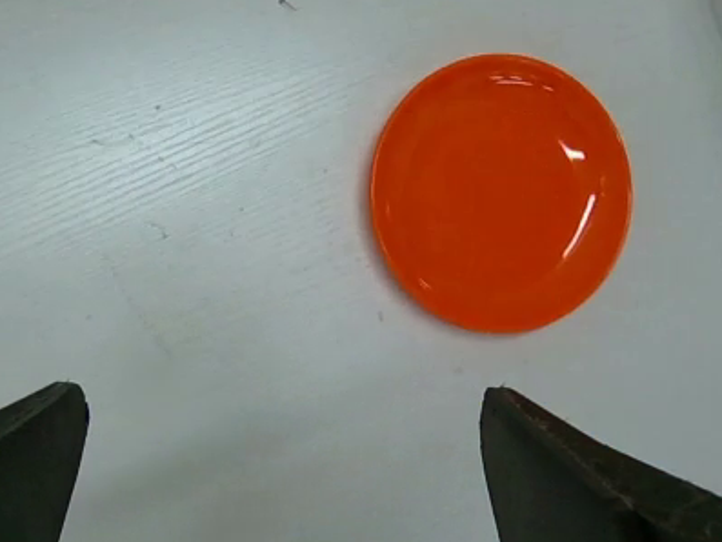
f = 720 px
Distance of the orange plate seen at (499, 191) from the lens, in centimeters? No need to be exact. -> 41 cm
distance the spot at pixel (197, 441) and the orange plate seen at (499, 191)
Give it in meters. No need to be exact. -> 0.21 m
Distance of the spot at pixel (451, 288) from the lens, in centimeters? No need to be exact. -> 40 cm
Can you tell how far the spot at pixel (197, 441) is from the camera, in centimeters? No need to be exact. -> 37 cm
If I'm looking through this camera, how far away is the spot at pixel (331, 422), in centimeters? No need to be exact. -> 39 cm
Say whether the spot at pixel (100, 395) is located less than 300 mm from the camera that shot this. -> No
